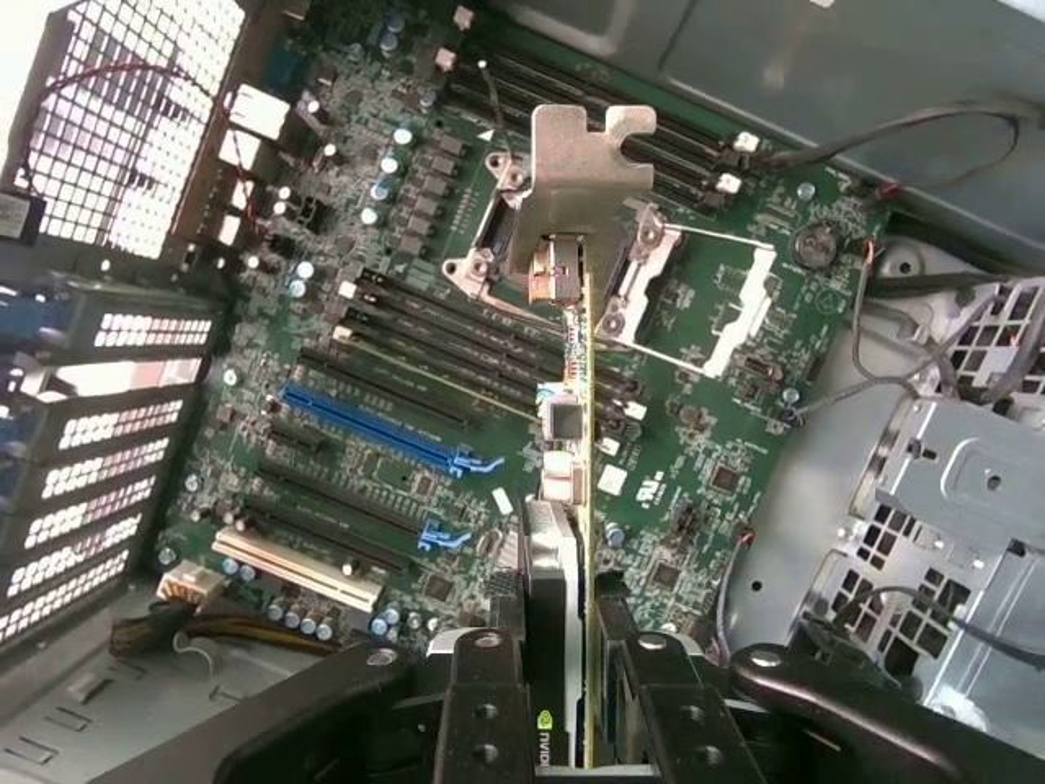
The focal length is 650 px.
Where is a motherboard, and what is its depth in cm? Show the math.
Pixel: (364, 464)
Edge pixels: (243, 264), (774, 466)
Size in the image = sqrt((774 - 243)^2 + (466 - 264)^2) = 568 px
Physical size ≈ 28.3 cm
Distance from the camera = focal length * physical size / size in the image = 650 * 28.3 / 568 = 32.4 cm
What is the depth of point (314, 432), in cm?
32.7
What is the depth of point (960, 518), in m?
0.25
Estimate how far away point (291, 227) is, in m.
0.32
